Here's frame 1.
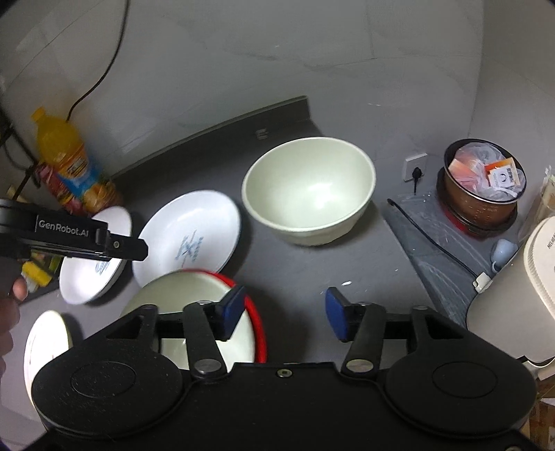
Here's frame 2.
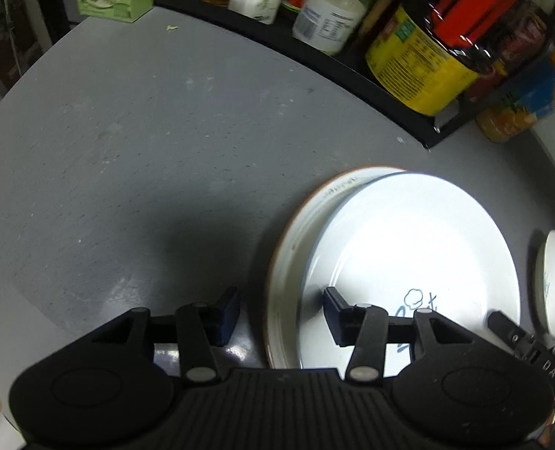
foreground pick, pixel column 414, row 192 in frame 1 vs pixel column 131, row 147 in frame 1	pixel column 131, row 147 in frame 1
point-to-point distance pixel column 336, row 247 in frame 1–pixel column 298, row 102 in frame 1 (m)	0.289
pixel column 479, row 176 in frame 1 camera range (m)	0.400
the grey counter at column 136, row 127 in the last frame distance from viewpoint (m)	0.185
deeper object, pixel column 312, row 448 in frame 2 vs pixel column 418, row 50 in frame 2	pixel column 418, row 50 in frame 2
